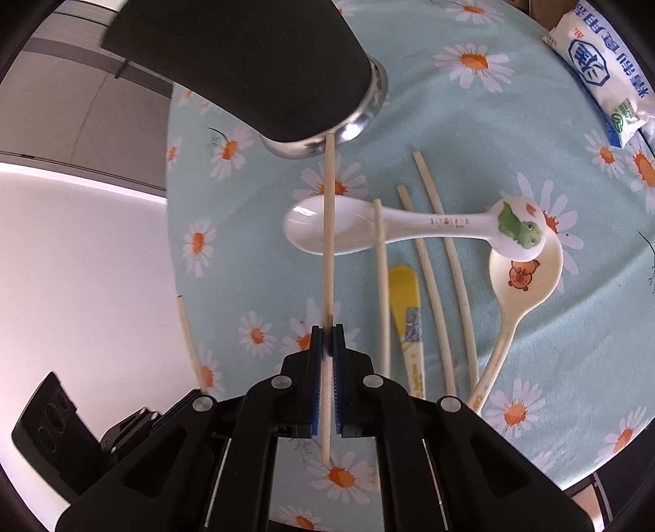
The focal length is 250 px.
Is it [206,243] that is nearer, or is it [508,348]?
[508,348]

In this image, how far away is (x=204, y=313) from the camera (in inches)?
8.52

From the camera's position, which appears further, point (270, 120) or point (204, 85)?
point (270, 120)

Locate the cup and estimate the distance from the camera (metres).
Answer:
(246, 70), 0.091 metres

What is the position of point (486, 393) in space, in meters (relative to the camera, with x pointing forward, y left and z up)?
(0.097, -0.081, -0.061)

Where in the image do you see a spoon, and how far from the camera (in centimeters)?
(409, 225), 12.3 centimeters

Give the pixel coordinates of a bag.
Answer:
(594, 70)

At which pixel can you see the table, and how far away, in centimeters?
[512,123], 10.2 centimeters

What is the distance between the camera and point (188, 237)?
0.238 meters

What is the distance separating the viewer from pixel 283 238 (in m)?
0.176

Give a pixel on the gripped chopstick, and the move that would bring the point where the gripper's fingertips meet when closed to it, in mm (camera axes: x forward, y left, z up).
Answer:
[328,246], offset (-13, 0, 48)

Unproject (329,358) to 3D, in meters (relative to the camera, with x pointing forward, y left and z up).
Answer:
(0.117, -0.002, -0.042)

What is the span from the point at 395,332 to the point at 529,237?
88 mm

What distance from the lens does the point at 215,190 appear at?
0.723 feet

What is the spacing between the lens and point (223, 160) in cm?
22.0

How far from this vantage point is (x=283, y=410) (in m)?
0.069

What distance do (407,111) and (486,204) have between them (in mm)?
80

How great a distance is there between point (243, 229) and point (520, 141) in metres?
0.212

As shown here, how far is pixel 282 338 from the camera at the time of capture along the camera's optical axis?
0.565ft

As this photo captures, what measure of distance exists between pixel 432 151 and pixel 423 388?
0.446ft

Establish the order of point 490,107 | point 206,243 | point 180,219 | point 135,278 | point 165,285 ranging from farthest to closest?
1. point 165,285
2. point 135,278
3. point 180,219
4. point 206,243
5. point 490,107

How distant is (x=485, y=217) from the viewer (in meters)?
0.098
